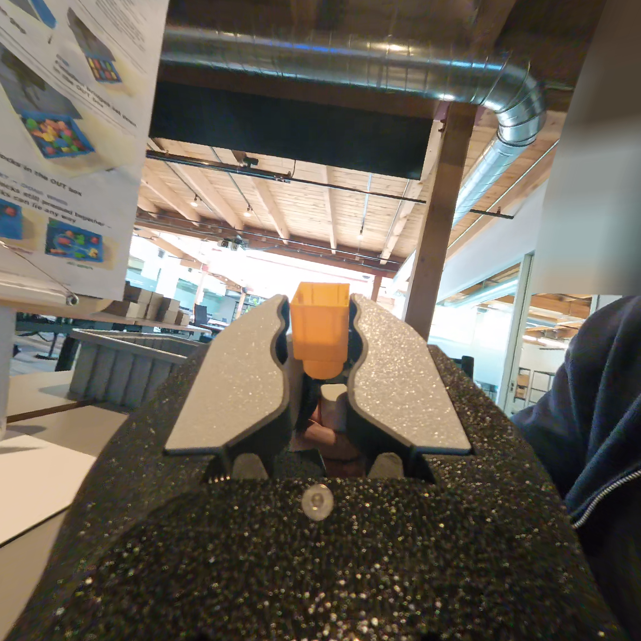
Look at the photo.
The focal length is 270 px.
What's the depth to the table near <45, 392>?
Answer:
42.0 centimeters, roughly.
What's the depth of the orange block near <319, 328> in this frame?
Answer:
That's 12.4 centimeters.
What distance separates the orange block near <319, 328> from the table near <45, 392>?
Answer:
I'd say 53.3 centimeters.
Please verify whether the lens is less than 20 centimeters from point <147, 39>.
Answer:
No.
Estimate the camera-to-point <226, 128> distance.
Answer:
Depth: 238.1 centimeters.
